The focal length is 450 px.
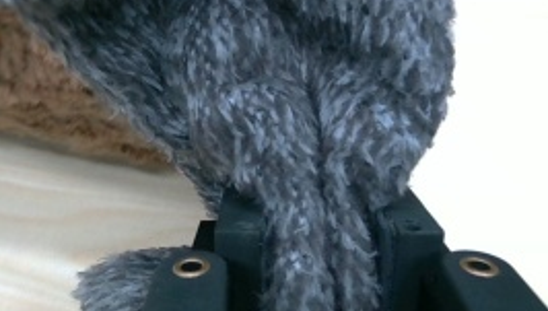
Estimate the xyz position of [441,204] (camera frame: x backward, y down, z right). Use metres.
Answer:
(-0.221, 0.024, 0.083)

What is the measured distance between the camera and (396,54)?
82mm

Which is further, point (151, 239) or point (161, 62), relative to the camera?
point (151, 239)

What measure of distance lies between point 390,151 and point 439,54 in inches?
0.78

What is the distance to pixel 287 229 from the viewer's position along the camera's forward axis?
79mm

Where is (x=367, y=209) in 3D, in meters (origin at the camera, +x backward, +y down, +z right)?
(-0.085, 0.010, 0.018)

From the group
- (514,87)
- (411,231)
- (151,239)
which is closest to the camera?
(411,231)

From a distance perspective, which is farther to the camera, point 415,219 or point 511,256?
point 511,256

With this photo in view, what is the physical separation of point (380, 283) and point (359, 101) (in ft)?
0.11

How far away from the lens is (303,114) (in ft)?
0.28

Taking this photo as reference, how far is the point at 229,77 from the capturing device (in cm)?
8.6

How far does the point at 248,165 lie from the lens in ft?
0.27

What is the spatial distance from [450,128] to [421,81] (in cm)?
17.9

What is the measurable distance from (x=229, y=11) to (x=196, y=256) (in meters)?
0.05

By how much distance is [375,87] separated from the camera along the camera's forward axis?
0.279 feet

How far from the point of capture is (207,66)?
3.40 inches

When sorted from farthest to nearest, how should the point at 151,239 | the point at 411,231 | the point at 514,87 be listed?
the point at 514,87
the point at 151,239
the point at 411,231

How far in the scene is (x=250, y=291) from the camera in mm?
78

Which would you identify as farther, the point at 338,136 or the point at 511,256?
the point at 511,256

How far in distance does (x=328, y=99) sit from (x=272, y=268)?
0.03 m

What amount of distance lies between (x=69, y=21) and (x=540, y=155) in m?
0.24

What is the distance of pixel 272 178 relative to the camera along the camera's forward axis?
83 mm

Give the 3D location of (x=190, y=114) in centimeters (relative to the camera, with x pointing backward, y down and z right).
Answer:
(-8.8, -0.8, -1.6)
